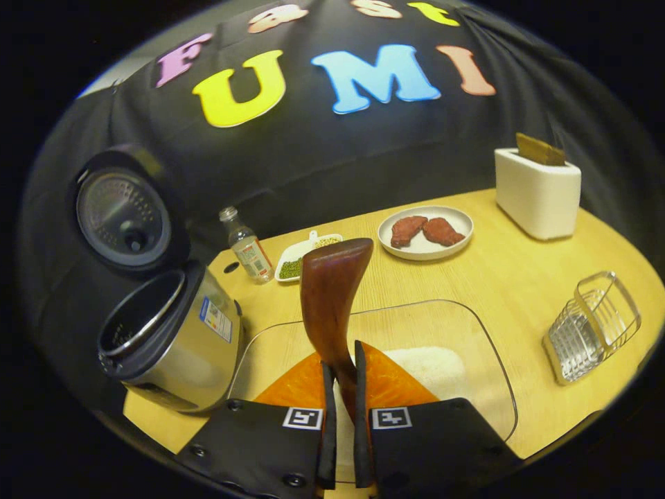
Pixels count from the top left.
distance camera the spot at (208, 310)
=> 240 millimeters.
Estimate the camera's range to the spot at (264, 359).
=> 289 millimeters.
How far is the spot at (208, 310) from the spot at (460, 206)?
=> 618 millimeters.
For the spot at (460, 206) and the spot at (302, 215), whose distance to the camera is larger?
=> The spot at (302, 215).
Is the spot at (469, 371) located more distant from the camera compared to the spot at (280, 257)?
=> Nope.
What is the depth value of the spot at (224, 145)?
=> 595 millimeters.
